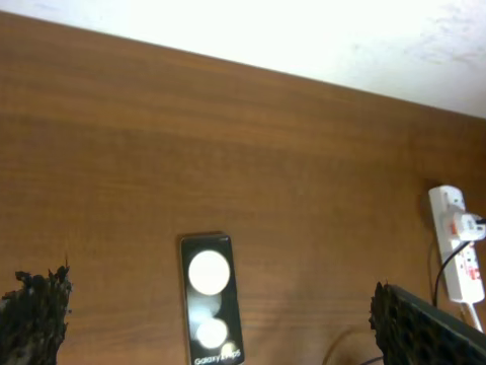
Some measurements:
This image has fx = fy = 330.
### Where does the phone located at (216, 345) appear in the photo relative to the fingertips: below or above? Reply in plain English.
The phone located at (216, 345) appears below the fingertips in the photo.

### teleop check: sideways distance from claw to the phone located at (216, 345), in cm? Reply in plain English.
To be in line with the phone located at (216, 345), the fingertips should slide 1.2 cm to the left.

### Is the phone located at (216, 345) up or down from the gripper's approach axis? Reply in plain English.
In the gripper's own frame, pointing straight at the phone located at (216, 345) requires the gripper to move down.

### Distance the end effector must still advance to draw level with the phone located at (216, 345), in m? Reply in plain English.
The fingertips would draw level with the phone located at (216, 345) after a forward move of 0.211 m.

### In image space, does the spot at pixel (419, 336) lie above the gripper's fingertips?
No.

